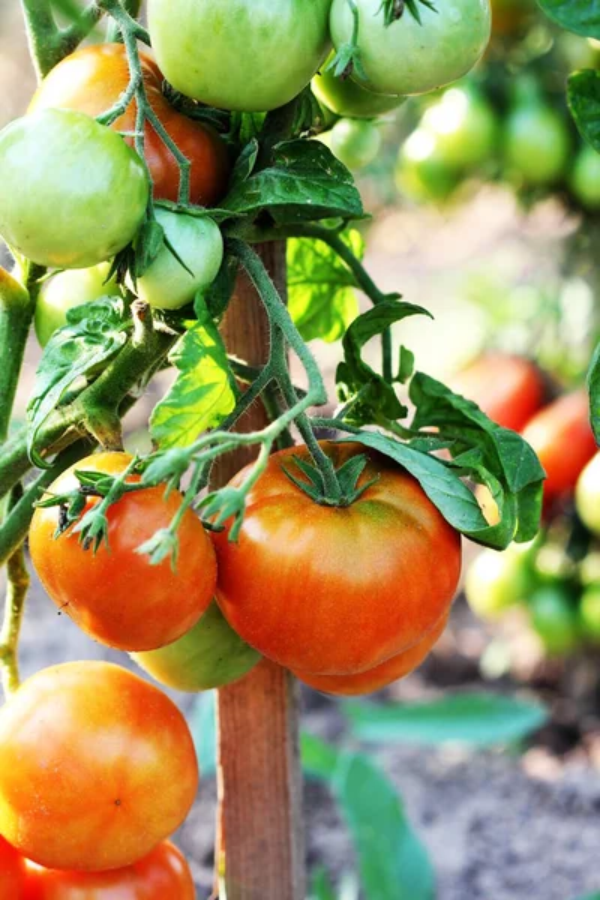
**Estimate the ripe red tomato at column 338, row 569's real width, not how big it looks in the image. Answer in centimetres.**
7.5

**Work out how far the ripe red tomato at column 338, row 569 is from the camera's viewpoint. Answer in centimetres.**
52.1

